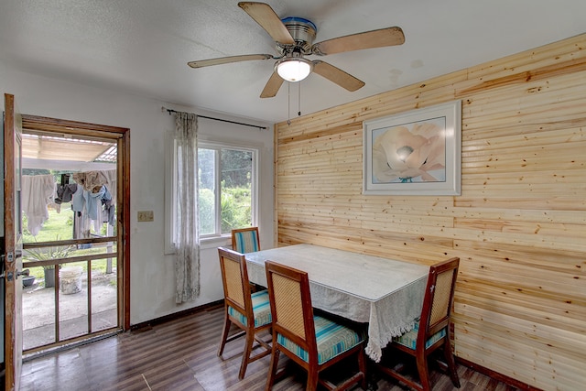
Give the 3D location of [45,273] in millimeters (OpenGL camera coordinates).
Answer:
(-2948, -926, -3383)

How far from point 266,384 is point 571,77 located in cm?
300

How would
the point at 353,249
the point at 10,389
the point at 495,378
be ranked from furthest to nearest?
1. the point at 353,249
2. the point at 495,378
3. the point at 10,389

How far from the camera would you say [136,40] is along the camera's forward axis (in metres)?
1.94

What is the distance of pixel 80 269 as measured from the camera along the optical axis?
357 centimetres

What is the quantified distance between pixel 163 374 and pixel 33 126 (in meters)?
2.48

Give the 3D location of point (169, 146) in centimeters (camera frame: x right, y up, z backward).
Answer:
(-143, 57, -330)

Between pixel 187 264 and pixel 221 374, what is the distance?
55.0 inches

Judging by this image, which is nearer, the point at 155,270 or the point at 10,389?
the point at 10,389

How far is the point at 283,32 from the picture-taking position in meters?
1.48

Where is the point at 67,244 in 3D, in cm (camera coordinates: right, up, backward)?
(-233, -51, -293)

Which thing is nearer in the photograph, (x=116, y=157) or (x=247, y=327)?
(x=247, y=327)

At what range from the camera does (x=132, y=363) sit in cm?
247

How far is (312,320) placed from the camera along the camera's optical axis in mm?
1762

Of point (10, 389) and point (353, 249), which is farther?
point (353, 249)

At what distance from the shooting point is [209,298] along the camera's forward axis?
12.0ft

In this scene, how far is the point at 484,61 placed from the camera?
2266 millimetres

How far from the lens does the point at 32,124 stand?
256cm

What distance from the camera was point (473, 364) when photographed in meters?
2.34

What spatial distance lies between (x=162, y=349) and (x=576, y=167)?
3.62 meters

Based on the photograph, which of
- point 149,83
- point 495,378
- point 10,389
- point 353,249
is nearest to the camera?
point 10,389

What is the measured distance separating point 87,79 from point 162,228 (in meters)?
1.64

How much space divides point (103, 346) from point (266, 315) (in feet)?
5.66
